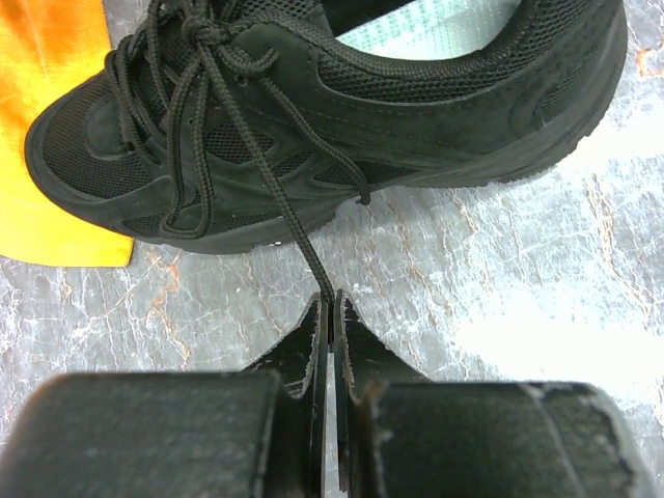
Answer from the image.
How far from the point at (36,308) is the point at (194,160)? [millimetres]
Approximately 208 millimetres.
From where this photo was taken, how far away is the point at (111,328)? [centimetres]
Approximately 26.0 centimetres.
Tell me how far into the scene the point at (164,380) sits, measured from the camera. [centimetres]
Approximately 3.4 centimetres.
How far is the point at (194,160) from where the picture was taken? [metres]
Approximately 0.154 metres.
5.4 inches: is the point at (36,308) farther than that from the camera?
Yes.
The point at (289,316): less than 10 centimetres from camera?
No.
